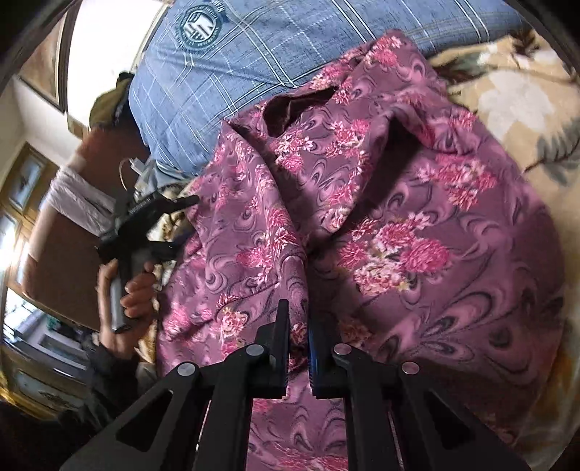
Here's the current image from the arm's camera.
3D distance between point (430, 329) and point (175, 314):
10.1 inches.
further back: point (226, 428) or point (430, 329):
Point (430, 329).
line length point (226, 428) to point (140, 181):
31.8 inches.
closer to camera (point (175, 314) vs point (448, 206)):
Point (448, 206).
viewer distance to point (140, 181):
23.9 inches.
